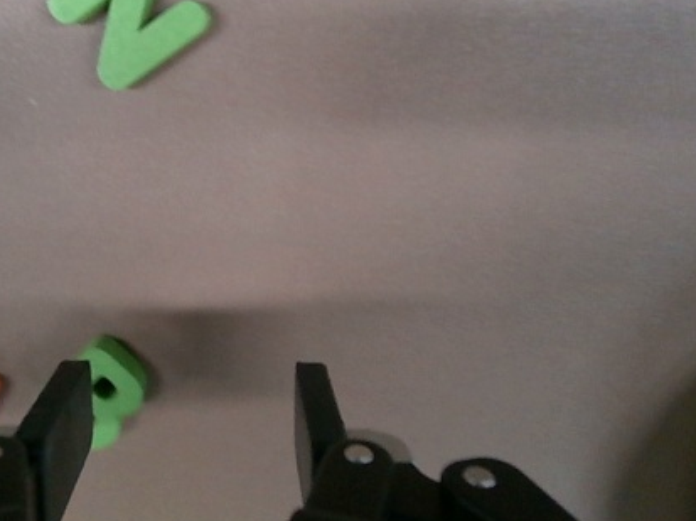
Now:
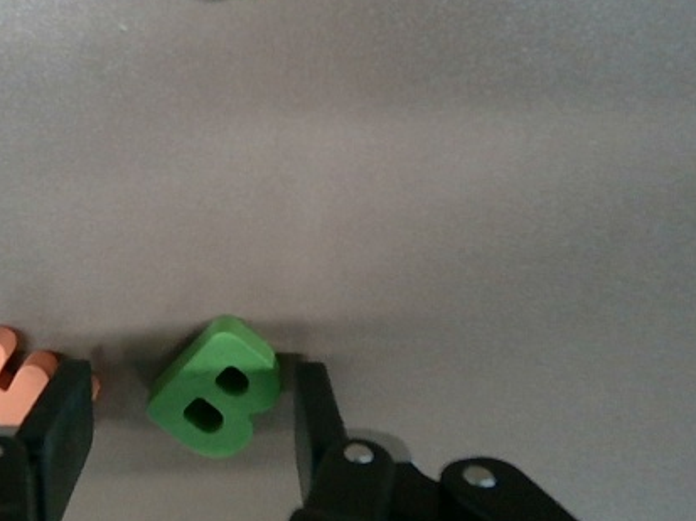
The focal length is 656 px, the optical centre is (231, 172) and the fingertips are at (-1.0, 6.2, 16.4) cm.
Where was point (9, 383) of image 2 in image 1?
out of view
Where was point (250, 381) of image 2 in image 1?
[117, 389]
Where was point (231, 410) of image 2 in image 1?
[102, 412]
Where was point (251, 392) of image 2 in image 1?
[119, 397]
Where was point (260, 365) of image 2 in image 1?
[125, 376]
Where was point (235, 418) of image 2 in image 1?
[104, 419]
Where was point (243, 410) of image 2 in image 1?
[111, 412]
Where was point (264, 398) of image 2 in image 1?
[130, 402]
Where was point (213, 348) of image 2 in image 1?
[90, 360]
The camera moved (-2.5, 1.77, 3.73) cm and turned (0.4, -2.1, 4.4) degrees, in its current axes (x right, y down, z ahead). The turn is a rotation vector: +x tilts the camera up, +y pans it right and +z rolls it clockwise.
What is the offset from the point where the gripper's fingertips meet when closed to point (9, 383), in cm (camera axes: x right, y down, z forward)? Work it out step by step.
Match in image 1: out of view, so can't triangulate
Depth ~ 16.0 cm
Right of the camera = (x - centre x) * depth / focal length = (9 - 231) * 16.0 / 656 = -5.4 cm
Down from the camera = (y - centre y) * depth / focal length = (383 - 172) * 16.0 / 656 = 5.1 cm
Offset = (right, down, depth) - fingertips = (-5.4, 5.1, 16.0) - (-1.0, 6.2, 16.4) = (-4.4, -1.1, -0.4) cm
Is that point where the fingertips would close? maybe
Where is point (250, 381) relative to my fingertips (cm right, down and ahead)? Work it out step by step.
Match in image 1: (117, 389)
Lens distortion: small
Corrected for the turn = (117, 389) rotated by (-0.4, 2.1, -4.4) degrees = (158, 400)
Parallax in x = 158 - 250 = -92 px
Pixels from centre = 158 - 231 = -73 px
Depth = (focal length * move right - pixels from centre * move ahead) / parallax = (656 * (-2.5) - (-73) * 3.73) / (-92) = (-1640 - (-272.29)) / (-92) = -1367.71 / (-92) = 14.9 cm
Right of the camera = (x - centre x) * depth / focal length = (250 - 231) * 14.9 / 656 = 0.4 cm
Down from the camera = (y - centre y) * depth / focal length = (381 - 172) * 14.9 / 656 = 4.7 cm
Offset = (right, down, depth) - fingertips = (0.4, 4.7, 14.9) - (-1.0, 6.2, 16.4) = (1.4, -1.5, -1.5) cm
Is that point where the fingertips would close? maybe
